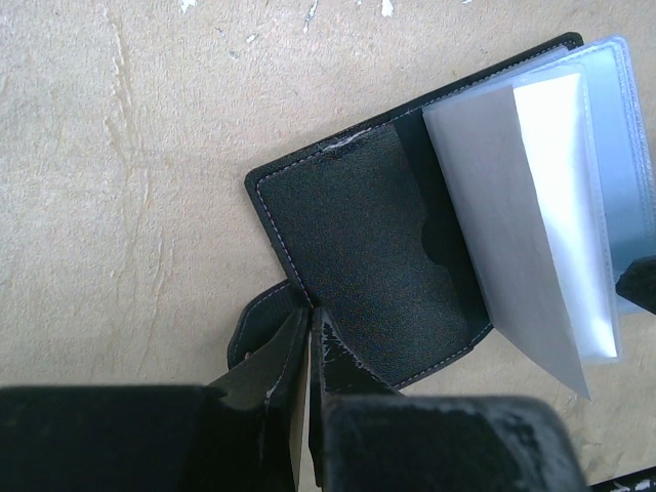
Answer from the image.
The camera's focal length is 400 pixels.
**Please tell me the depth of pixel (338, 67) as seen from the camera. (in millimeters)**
146mm, roughly.

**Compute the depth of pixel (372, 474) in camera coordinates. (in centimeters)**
I'd estimate 2.9cm.

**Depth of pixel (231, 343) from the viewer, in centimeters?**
Around 14.6cm.

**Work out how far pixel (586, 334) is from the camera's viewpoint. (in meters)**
Roughly 0.119m from the viewpoint.

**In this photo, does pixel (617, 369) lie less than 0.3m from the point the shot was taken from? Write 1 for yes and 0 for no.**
1

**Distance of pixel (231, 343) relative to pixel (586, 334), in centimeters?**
About 11.7cm, straight-line.

